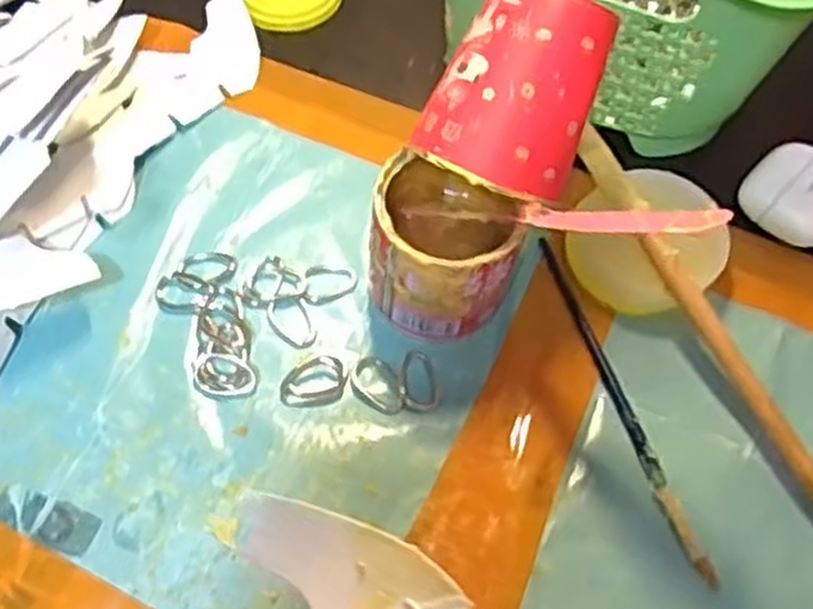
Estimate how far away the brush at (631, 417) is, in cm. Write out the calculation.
Opposite edges: (540, 243), (711, 586)
Actual size across the view ~ 17.1 cm
Size in the image = sqrt((711 - 540)**2 + (586 - 243)**2) = 383 px
Focal length ~ 850 px
Depth = focal length * actual size / size in the image = 850 * 17.1 / 383 = 38.0 cm
